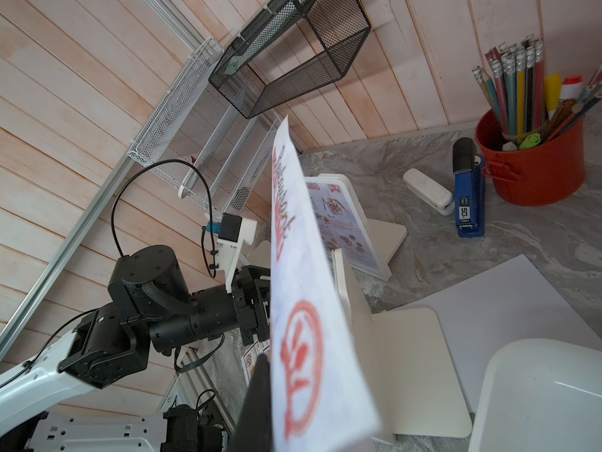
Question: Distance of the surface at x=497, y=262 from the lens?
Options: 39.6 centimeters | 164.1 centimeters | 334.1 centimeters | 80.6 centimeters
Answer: 39.6 centimeters

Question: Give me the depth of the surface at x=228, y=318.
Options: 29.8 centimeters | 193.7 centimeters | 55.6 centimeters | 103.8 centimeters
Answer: 29.8 centimeters

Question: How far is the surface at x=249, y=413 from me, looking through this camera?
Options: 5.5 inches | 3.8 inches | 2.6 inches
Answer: 2.6 inches

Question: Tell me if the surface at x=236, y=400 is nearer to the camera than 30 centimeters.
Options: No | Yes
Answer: No

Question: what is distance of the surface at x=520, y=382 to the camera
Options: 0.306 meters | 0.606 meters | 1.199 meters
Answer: 0.306 meters

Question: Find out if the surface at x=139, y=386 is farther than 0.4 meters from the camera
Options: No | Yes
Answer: Yes

